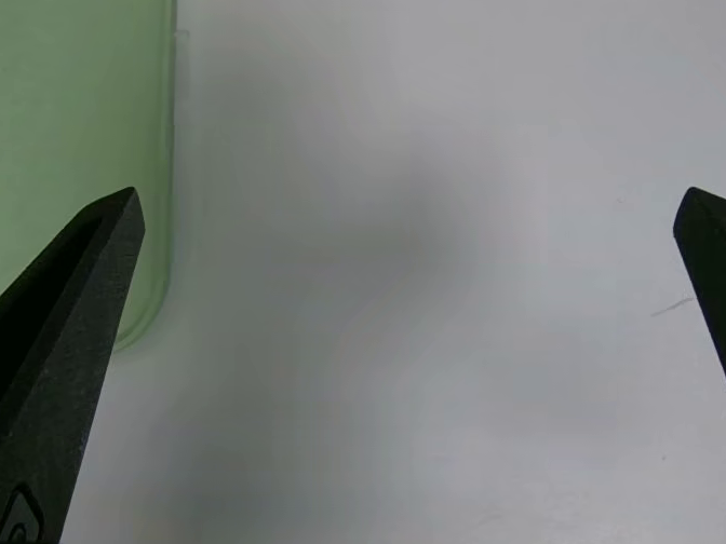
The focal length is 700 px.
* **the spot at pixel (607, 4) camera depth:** 0.282 metres
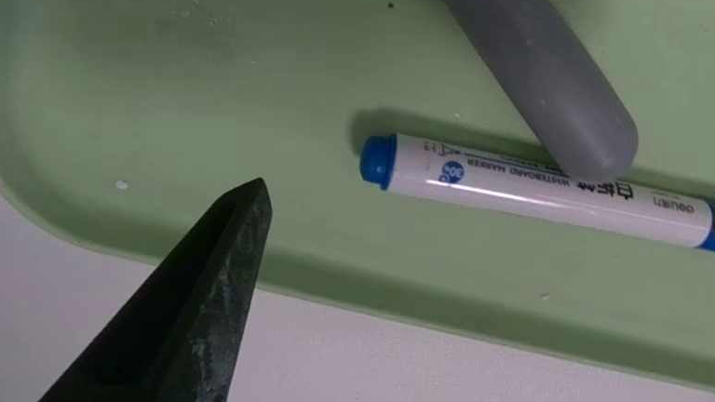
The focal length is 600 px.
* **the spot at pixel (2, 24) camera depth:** 0.159 metres
